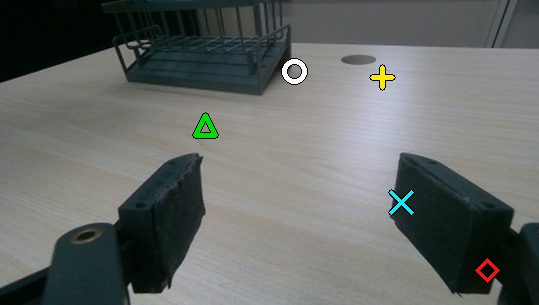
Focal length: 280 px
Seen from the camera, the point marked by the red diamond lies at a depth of 6.8cm.
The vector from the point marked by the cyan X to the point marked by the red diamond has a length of 2.9cm.
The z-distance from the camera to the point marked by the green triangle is 28.0cm.
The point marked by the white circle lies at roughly 38.3cm from the camera.
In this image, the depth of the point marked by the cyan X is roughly 9.2cm.
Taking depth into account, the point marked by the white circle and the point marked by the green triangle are 16.4cm apart.
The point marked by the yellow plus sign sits 34.6cm from the camera.
